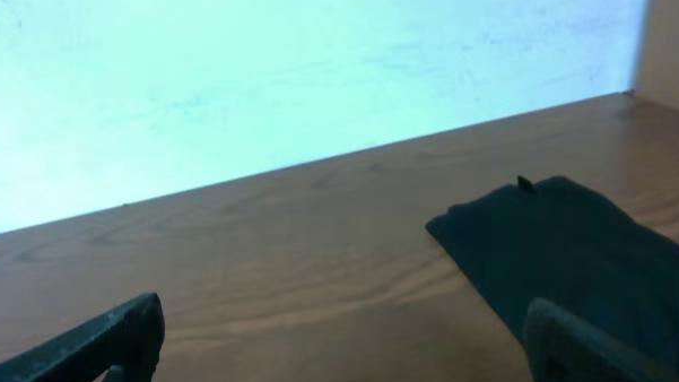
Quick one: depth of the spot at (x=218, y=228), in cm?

~49.4 cm

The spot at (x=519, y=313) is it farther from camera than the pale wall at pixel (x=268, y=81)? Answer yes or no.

no

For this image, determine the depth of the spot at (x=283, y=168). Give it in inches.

~24.5 in

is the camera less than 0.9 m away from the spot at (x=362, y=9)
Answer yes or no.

yes

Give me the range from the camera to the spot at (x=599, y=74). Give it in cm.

~61.0 cm

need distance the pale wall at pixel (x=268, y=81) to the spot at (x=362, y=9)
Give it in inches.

~6.8 in

